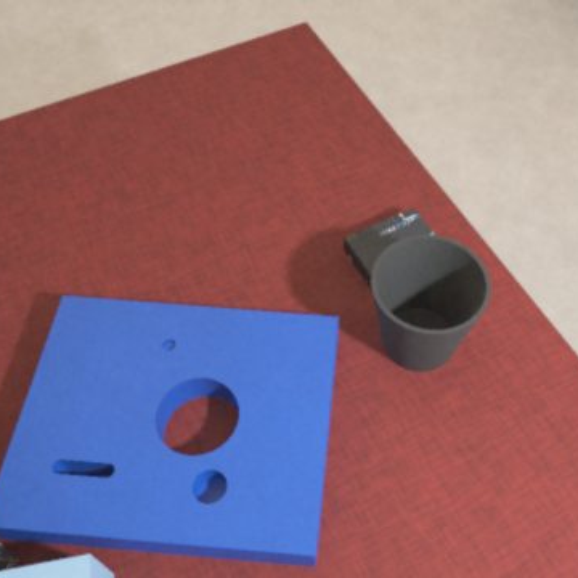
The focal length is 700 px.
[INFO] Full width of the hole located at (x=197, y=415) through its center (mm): 54 millimetres
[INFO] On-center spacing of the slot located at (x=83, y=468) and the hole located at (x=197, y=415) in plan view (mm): 75 millimetres
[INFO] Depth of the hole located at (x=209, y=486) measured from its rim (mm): 17 millimetres
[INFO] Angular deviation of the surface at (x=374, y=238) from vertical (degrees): 90°
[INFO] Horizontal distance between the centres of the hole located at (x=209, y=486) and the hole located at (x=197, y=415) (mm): 48 millimetres
